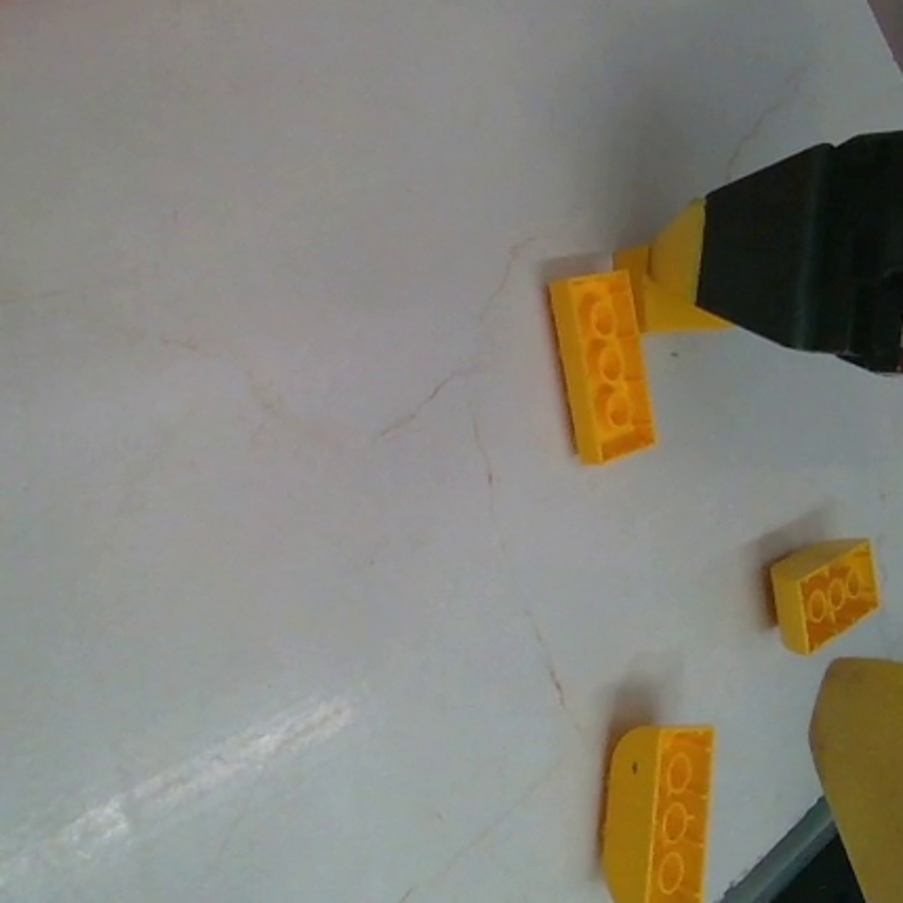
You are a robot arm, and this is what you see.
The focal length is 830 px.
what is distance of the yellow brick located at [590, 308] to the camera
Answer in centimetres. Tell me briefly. Looks like 28.2 cm.
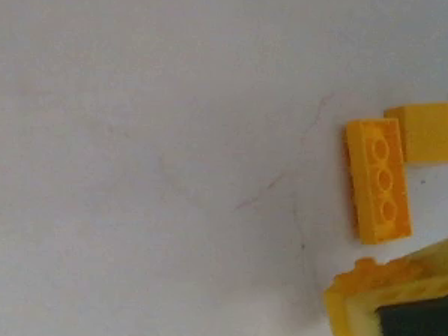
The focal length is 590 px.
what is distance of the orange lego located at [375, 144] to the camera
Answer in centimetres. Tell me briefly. Looks like 30.7 cm.
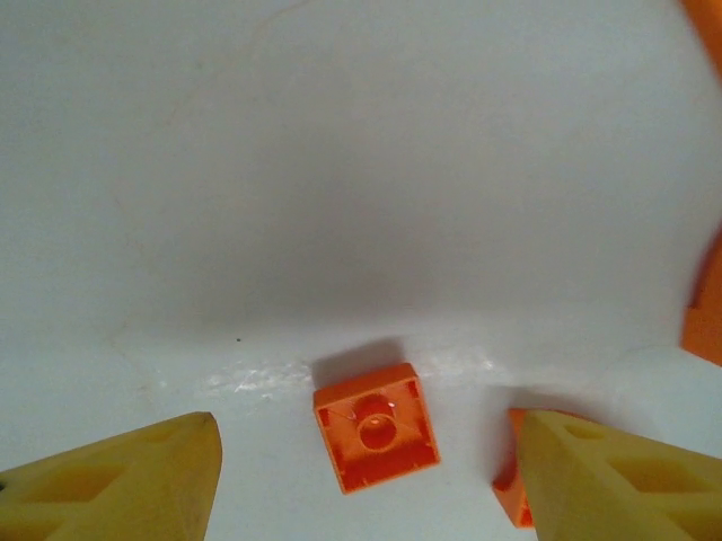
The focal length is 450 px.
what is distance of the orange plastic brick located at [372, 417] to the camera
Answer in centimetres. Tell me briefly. Looks like 13.1 cm.
